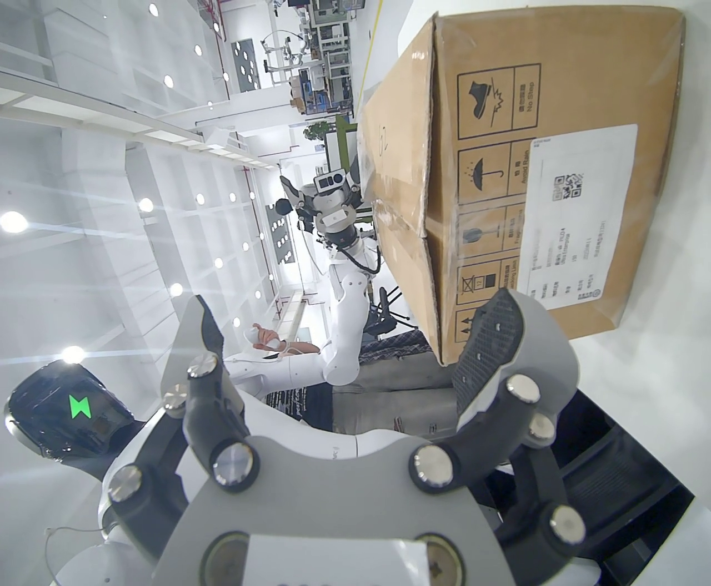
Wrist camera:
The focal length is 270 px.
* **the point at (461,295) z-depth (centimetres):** 19.5
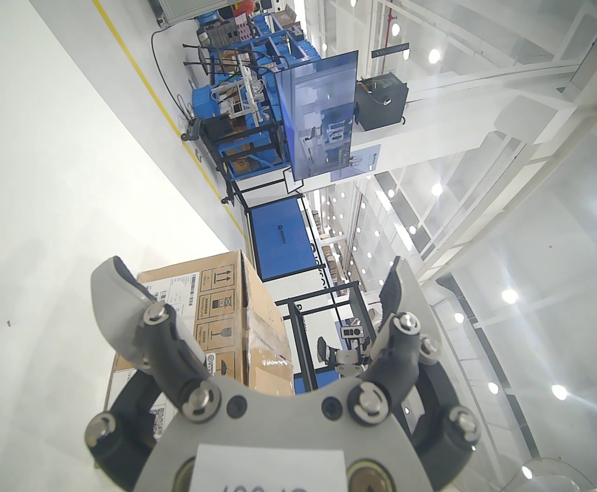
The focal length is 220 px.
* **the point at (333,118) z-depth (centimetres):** 249.3
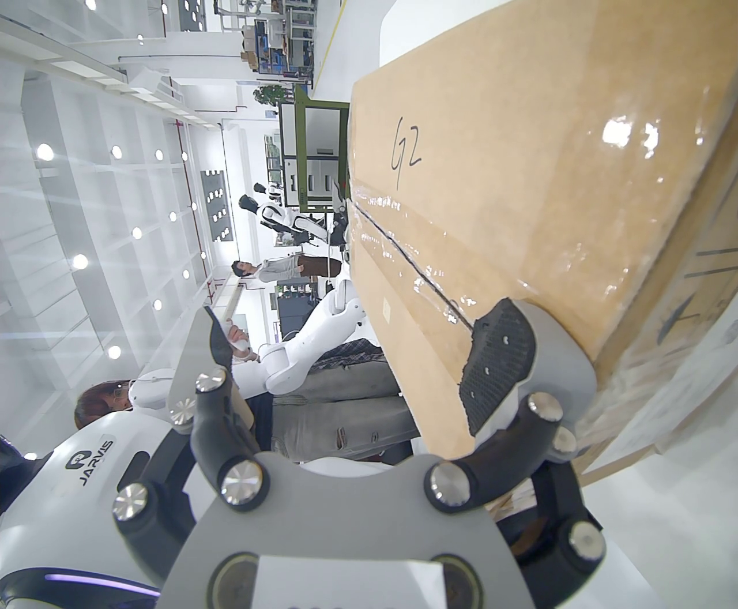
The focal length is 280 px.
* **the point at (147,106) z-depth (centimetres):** 550.7
